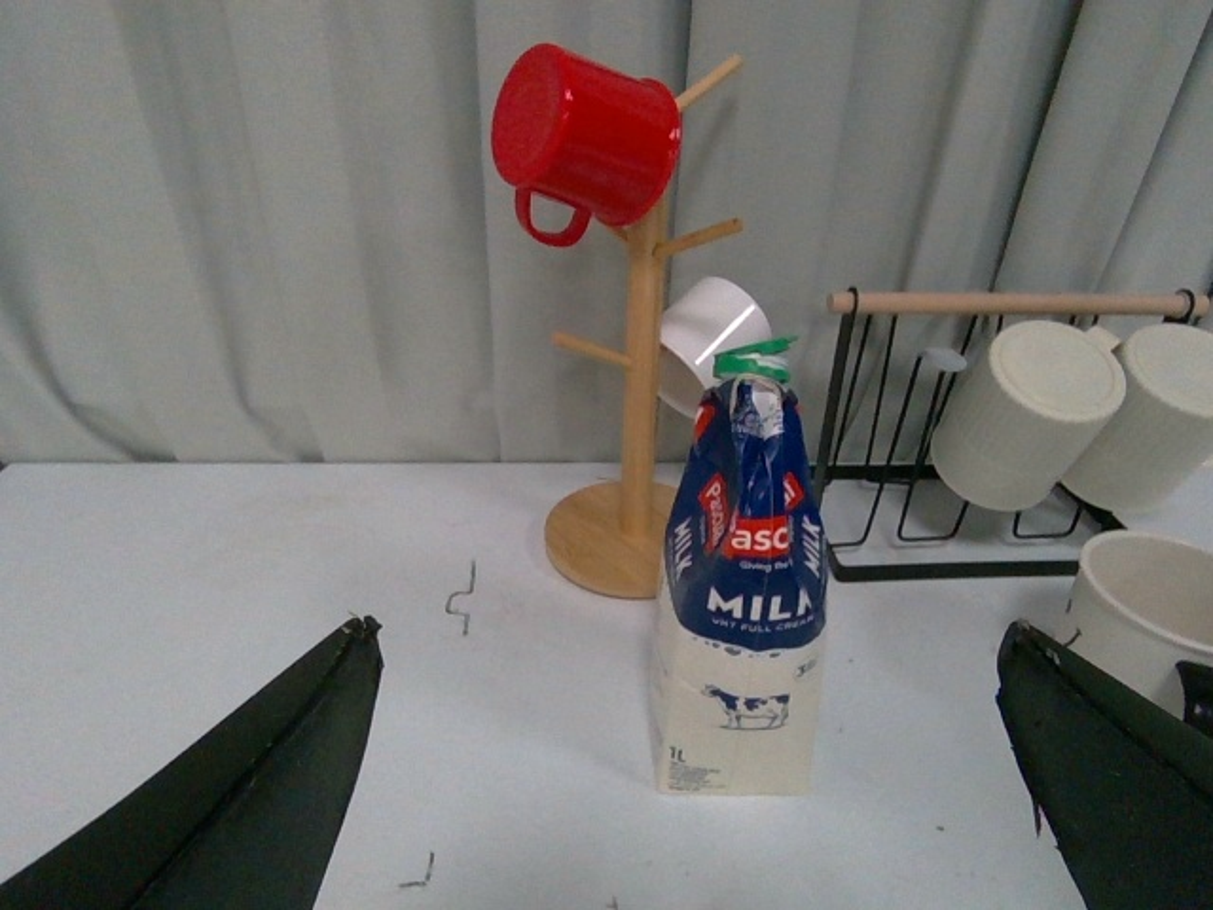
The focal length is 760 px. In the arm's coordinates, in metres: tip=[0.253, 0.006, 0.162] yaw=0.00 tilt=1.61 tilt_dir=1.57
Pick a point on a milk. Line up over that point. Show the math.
Milk: pixel (745, 588)
Going straight down, the gripper lands: below the image
Gap right in the image ≈ 0.048 m
Gap up in the image ≈ 0.151 m
Image right, in the arm's axes = (cos(yaw), sin(yaw)) = (cos(0.00), sin(0.00)) = (1.000, 0.000)
Image up, in the arm's axes = (-sin(yaw), cos(yaw)) = (0.000, 1.000)
Move = gap right × image right + gap up × image up = 0.048 × (1.000, 0.000) + 0.151 × (0.000, 1.000) = (0.048, 0.151) m
New position = tip + move = (0.253, 0.006) + (0.048, 0.151) = (0.301, 0.157) m
Distance to move = √(0.048² + 0.151²) = 0.158 m
Lined up before moving (within 0.02 m)? 0.158 ≥ 0.02, so no
